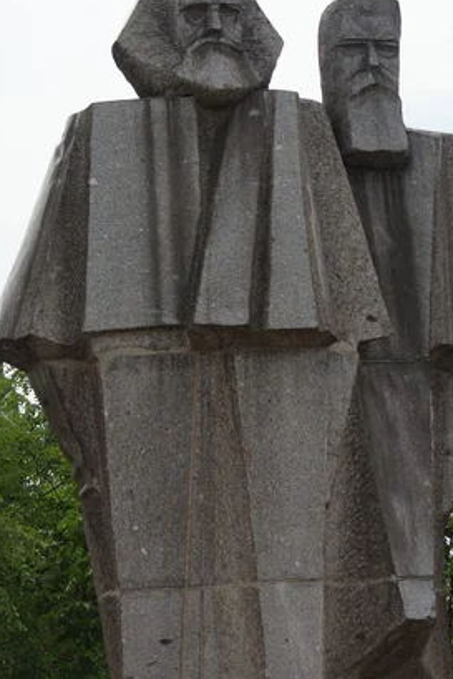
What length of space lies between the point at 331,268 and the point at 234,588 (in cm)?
114

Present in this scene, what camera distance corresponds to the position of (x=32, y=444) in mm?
13959

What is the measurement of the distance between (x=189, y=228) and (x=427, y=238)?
40.0 inches

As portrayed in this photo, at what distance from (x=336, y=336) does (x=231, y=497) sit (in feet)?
2.05

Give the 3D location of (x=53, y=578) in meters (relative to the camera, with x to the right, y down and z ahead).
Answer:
(-1.07, 1.48, 12.98)

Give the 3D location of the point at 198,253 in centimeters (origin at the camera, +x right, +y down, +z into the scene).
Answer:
(-9, -28, 682)

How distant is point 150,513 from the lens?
668 cm

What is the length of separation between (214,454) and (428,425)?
0.92 meters

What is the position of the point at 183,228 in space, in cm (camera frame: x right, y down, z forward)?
(-14, -36, 687)

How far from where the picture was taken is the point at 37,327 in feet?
22.5

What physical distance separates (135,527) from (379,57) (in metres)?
2.02

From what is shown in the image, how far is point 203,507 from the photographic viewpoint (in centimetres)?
669

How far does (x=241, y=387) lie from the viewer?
6690 millimetres

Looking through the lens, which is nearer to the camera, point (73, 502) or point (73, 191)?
point (73, 191)

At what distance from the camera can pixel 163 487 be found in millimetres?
6700

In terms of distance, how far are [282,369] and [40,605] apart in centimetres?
649

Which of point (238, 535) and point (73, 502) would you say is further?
point (73, 502)

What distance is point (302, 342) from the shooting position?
22.1 ft

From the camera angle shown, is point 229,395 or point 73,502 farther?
point 73,502

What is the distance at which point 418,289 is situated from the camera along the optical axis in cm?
739

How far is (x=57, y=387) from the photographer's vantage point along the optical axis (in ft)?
22.7
